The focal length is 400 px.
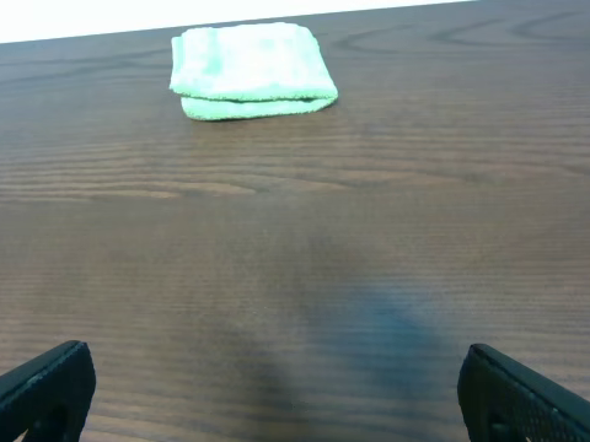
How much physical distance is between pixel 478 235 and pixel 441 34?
313mm

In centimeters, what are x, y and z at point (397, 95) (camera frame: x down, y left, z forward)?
(-12.4, -10.0, 39.7)

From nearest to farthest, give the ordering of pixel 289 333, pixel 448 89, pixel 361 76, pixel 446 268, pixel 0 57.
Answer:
1. pixel 289 333
2. pixel 446 268
3. pixel 448 89
4. pixel 361 76
5. pixel 0 57

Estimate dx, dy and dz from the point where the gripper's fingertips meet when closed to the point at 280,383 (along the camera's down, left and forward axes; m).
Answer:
(0.053, 0.001, 0.118)

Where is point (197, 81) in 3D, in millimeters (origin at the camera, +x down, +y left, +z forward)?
(-127, 90, 360)

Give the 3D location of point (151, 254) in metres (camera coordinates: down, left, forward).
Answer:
(0.024, 0.102, 0.277)

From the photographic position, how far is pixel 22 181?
342 millimetres

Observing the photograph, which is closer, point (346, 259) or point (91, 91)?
point (346, 259)

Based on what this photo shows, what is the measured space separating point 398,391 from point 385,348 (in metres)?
0.02

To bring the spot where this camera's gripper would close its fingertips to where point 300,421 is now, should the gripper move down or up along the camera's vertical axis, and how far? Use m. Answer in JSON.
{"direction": "down", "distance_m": 0.067}

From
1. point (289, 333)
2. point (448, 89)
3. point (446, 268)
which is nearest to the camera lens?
point (289, 333)

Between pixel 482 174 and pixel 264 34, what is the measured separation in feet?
0.83

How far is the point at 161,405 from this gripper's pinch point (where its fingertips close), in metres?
0.14

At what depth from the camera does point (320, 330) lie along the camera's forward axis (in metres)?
0.23

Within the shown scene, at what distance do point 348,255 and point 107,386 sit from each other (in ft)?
0.54

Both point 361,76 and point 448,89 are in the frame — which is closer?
point 448,89

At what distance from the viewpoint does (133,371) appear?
221mm

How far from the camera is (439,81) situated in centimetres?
40.8

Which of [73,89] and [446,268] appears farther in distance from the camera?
[73,89]

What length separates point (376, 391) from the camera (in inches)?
8.21

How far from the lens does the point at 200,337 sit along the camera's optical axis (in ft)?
0.77

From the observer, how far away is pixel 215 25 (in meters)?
0.56

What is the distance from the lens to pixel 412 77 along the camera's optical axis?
16.43 inches

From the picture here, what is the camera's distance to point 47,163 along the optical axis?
35.7 centimetres

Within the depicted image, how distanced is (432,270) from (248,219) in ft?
0.43

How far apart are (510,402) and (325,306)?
0.17 meters

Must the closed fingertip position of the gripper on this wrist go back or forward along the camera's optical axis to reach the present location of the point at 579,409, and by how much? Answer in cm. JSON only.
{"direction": "back", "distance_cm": 2.9}
